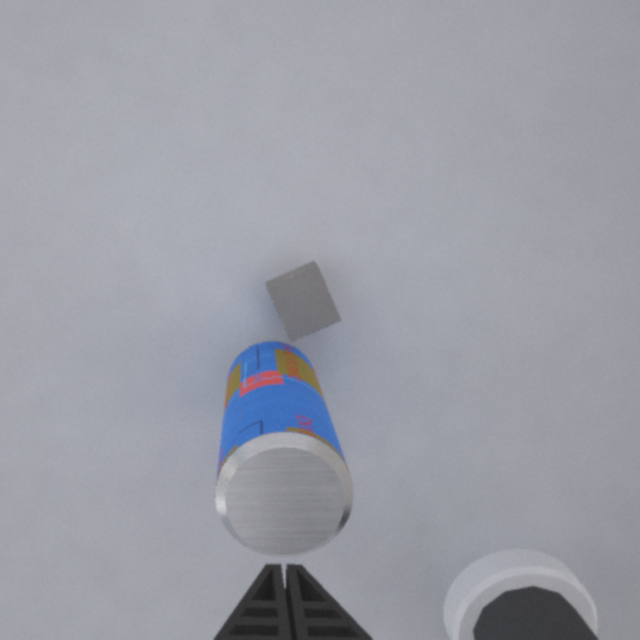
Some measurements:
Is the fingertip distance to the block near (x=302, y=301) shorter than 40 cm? yes
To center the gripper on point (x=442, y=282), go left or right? right
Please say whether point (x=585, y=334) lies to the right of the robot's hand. yes
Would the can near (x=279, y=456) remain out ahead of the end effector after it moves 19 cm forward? no
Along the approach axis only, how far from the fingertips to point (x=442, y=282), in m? 0.225
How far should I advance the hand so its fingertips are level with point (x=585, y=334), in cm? 22.4
